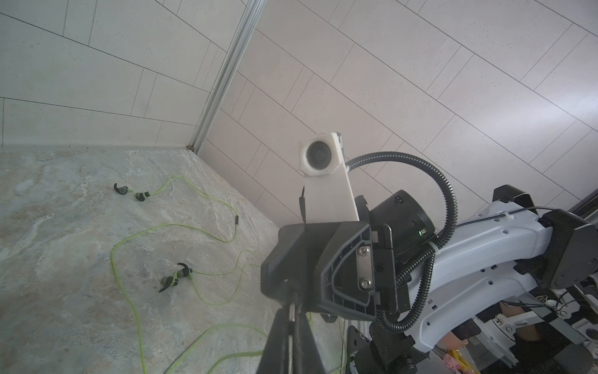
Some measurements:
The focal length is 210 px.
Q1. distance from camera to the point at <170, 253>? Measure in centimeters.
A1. about 38.3cm

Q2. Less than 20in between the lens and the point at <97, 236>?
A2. yes

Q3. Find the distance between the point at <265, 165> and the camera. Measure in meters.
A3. about 0.728m

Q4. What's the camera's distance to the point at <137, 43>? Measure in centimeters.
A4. about 44.1cm

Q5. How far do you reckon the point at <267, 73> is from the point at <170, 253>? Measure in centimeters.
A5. about 55.8cm

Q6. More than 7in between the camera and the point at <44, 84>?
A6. yes

